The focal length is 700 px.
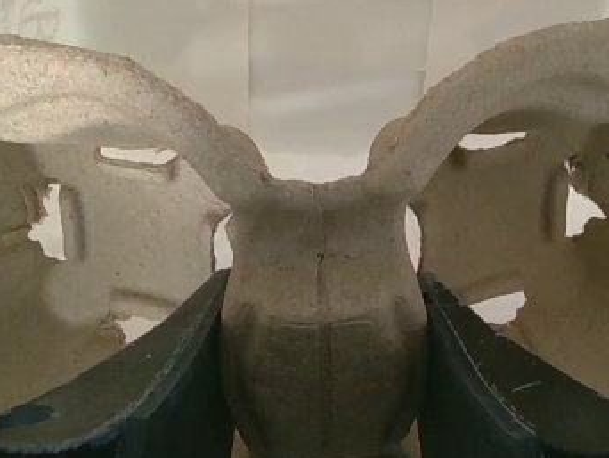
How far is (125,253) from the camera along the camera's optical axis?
164 mm

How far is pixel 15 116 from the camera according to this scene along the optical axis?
11.2cm

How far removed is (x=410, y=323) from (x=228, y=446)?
1.46 inches

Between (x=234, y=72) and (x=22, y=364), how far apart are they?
159 millimetres

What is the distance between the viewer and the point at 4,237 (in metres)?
0.163

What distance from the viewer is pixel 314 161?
30.1 centimetres

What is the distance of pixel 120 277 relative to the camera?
168 millimetres

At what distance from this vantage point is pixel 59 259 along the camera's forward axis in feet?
0.567

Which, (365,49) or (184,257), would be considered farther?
(365,49)

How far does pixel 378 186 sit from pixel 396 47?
18.3 centimetres

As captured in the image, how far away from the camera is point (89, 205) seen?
160 millimetres

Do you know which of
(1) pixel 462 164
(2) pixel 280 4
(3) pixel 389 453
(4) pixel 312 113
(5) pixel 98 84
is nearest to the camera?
(5) pixel 98 84

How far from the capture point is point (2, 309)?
0.164 metres

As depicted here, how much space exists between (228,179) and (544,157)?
0.081 metres

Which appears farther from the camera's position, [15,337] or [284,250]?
[15,337]

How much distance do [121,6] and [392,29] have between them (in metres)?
0.107

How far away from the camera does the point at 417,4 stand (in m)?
0.266

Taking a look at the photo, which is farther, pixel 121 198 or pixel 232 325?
pixel 121 198

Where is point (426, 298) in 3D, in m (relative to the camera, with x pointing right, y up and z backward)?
(0.021, -0.012, -0.119)

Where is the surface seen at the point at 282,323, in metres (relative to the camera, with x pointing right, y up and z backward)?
(-0.003, -0.014, -0.105)

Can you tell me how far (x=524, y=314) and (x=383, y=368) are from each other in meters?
0.074

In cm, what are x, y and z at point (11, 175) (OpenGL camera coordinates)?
(-6.6, 1.2, -15.9)

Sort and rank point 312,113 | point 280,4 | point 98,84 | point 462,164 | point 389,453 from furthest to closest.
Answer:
1. point 312,113
2. point 280,4
3. point 462,164
4. point 389,453
5. point 98,84
